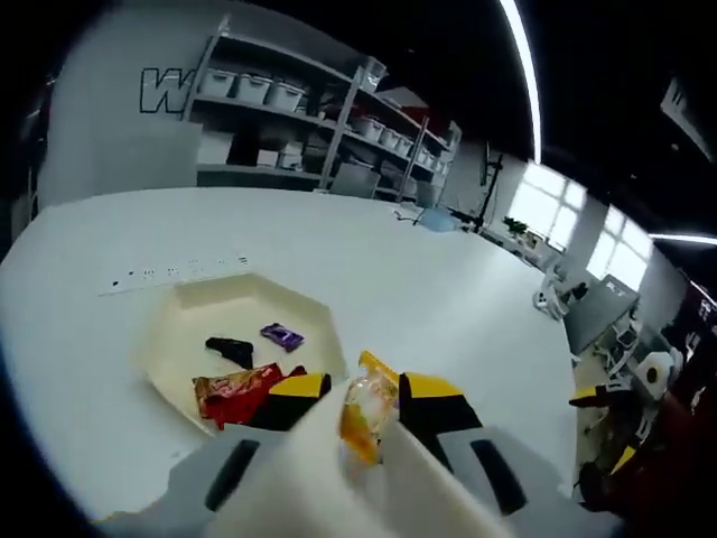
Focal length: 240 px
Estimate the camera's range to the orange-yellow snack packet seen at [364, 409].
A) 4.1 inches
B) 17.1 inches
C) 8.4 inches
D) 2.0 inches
A
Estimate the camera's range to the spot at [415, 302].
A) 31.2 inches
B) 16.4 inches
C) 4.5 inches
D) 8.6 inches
B
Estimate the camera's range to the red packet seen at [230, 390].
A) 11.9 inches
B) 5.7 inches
B
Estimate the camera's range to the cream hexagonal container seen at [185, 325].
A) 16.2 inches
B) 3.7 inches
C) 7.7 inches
C
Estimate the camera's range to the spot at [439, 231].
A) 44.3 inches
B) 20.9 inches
A
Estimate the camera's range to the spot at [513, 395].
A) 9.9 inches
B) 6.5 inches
A
